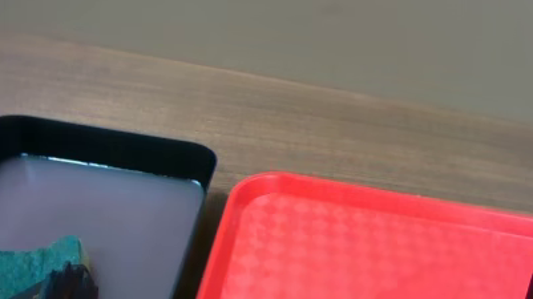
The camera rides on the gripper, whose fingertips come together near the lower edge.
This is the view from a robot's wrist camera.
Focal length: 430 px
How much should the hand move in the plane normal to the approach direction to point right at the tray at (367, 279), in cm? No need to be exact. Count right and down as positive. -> [4, 17]
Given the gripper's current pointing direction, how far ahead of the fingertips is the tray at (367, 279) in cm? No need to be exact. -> 17
